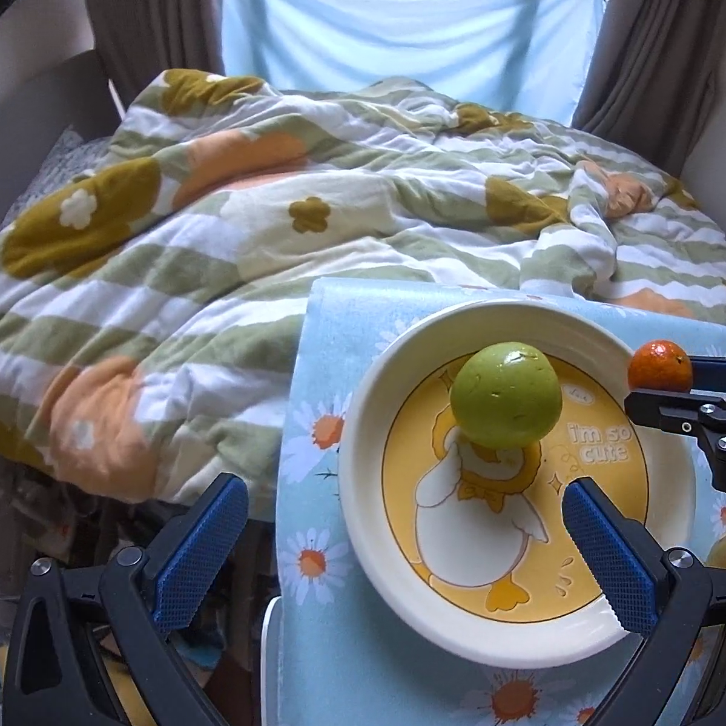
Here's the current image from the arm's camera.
- open gripper how much for the green fruit @ <505, 395>, in m?
= 0.054
- Depth reading at the small orange @ <660, 364>, in m?
= 0.152
